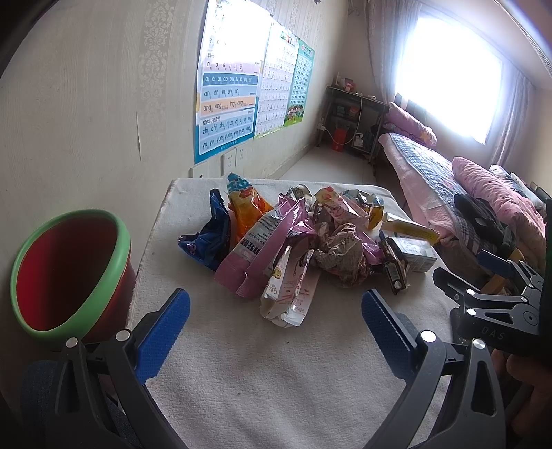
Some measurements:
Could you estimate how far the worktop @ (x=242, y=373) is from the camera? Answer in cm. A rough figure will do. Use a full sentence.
The range from the camera to the worktop @ (x=242, y=373) is 17 cm.
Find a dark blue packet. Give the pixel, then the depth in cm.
(x=207, y=238), 26 cm
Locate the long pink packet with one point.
(x=269, y=242)
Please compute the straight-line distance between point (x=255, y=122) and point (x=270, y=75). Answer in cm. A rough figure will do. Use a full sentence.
The distance of point (x=255, y=122) from point (x=270, y=75) is about 24 cm.
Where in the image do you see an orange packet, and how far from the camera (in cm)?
(x=245, y=211), 29 cm
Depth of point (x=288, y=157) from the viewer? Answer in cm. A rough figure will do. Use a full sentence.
Point (x=288, y=157) has a depth from the camera of 151 cm.
